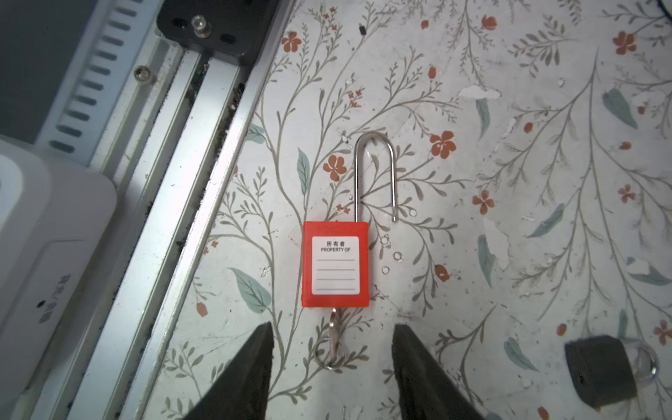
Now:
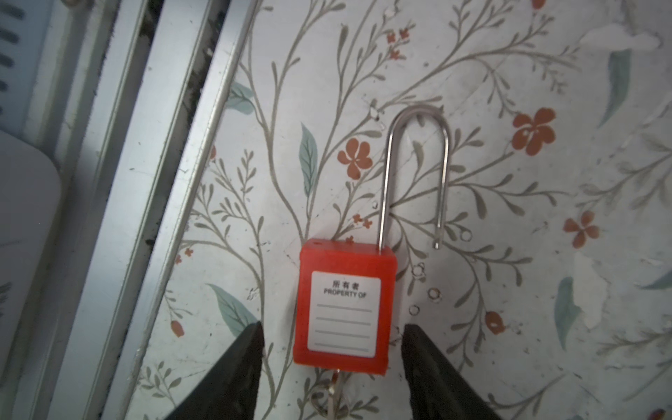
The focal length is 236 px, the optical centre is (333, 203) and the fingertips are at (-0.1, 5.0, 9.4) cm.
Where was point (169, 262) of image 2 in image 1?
[198, 253]
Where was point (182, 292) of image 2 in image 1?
[207, 277]
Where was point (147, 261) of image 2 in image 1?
[177, 257]
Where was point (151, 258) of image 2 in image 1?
[183, 253]
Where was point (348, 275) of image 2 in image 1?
[336, 237]
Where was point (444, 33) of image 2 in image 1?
[382, 92]
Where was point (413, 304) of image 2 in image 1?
[384, 266]
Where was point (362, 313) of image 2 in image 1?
[348, 262]
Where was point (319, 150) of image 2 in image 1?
[310, 163]
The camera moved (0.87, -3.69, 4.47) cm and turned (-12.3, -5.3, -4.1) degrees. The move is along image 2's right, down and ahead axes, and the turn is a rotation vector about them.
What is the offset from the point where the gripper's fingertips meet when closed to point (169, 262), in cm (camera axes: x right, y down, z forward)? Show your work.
In image 1: (198, 253)
Lens distortion: small
With the camera's turn undone = (198, 253) rotated by (12.3, 5.3, 4.1) degrees = (226, 192)
Shift in y = 192 - 262 = -70 px
Pixels from centre = 192 - 203 = -11 px
Depth = (focal length * move down - pixels from centre * move ahead) / shift = (236 * (-3.69) - (-11) * 4.47) / (-70) = (-870.84 - (-49.17)) / (-70) = -821.67 / (-70) = 11.7 cm
Right of the camera = (x - centre x) * depth / focal length = (169 - 333) * 11.7 / 236 = -8.1 cm
Down from the camera = (y - centre y) * depth / focal length = (262 - 203) * 11.7 / 236 = 2.9 cm
From the fingertips = (right, down, depth) - fingertips = (-8.1, 2.9, 11.7) - (-0.1, 5.0, 9.4) = (-8.0, -2.1, 2.3) cm
If I closed now, would that point be between the fingertips? no
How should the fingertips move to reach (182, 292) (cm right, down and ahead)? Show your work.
In image 1: (207, 277)
Lens distortion: small
With the camera's turn undone = (207, 277) rotated by (12.3, 5.3, 4.1) degrees = (235, 215)
Shift in y = 215 - 292 = -77 px
Pixels from centre = 215 - 203 = 12 px
Depth = (focal length * move down - pixels from centre * move ahead) / shift = (236 * (-3.69) - 12 * 4.47) / (-77) = (-870.84 - 53.64) / (-77) = -924.48 / (-77) = 12.0 cm
Right of the camera: about -7.7 cm
Down from the camera: about 4.3 cm
From the fingertips = (right, down, depth) - fingertips = (-7.7, 4.3, 12.0) - (-0.1, 5.0, 9.4) = (-7.6, -0.7, 2.6) cm
If I closed now, would that point be between the fingertips? no
